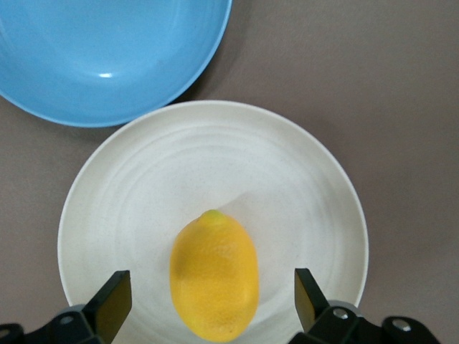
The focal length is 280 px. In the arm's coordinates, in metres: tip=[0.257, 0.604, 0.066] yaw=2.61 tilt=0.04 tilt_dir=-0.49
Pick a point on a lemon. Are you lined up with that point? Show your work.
Lemon: pixel (214, 276)
Where the gripper would land: (214, 266)
Offset right in the image ≈ 0.000 m
Offset up in the image ≈ -0.006 m
Image right, in the arm's axes = (cos(yaw), sin(yaw)) = (cos(2.61), sin(2.61)) = (-0.862, 0.507)
Image up, in the arm's axes = (-sin(yaw), cos(yaw)) = (-0.507, -0.862)
Move = offset right × image right + offset up × image up = 0.000 × (-0.862, 0.507) + (-0.006) × (-0.507, -0.862) = (0.003, 0.005) m
New position = tip + move = (0.257, 0.604) + (0.003, 0.005) = (0.260, 0.609) m
Length of the move = √(0.003² + 0.005²) = 0.006 m
Lined up (within 0.02 m)? 0.006 < 0.02, so yes
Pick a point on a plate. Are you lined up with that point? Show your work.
Plate: pixel (143, 194)
Where the gripper would land: (214, 266)
Offset right in the image ≈ -0.059 m
Offset up in the image ≈ 0.037 m
Image right, in the arm's axes = (cos(yaw), sin(yaw)) = (cos(2.61), sin(2.61)) = (-0.862, 0.507)
Image up, in the arm's axes = (-sin(yaw), cos(yaw)) = (-0.507, -0.862)
Move = offset right × image right + offset up × image up = -0.059 × (-0.862, 0.507) + 0.037 × (-0.507, -0.862) = (0.032, -0.062) m
New position = tip + move = (0.257, 0.604) + (0.032, -0.062) = (0.289, 0.542) m
Length of the move = √(0.032² + (-0.062)²) = 0.070 m
Lined up (within 0.02 m)? 0.070 ≥ 0.02, so no
